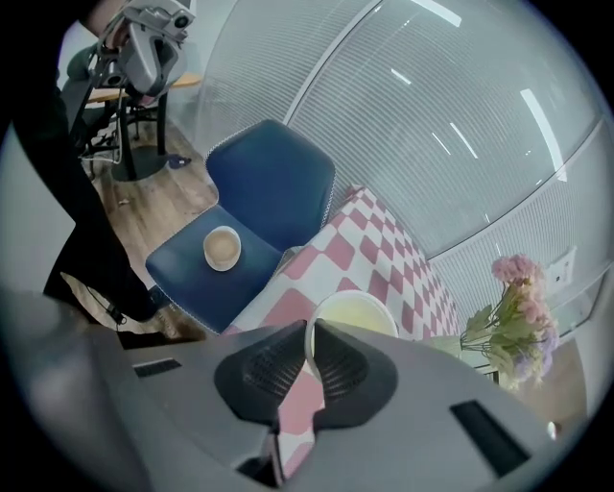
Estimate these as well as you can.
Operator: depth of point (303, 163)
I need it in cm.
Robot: around 40.3 centimetres
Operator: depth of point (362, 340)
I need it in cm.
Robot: around 6.8 centimetres
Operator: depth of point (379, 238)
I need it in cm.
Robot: around 45.4 centimetres
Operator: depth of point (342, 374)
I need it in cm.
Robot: around 6.7 centimetres
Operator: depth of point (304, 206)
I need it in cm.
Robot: around 45.2 centimetres
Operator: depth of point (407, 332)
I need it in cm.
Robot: around 31.0 centimetres
